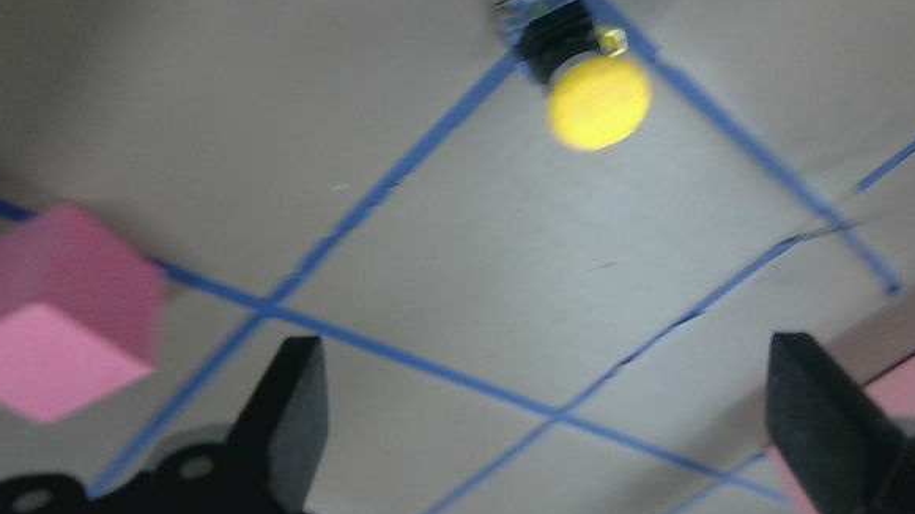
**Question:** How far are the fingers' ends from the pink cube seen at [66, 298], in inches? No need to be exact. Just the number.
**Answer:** 8

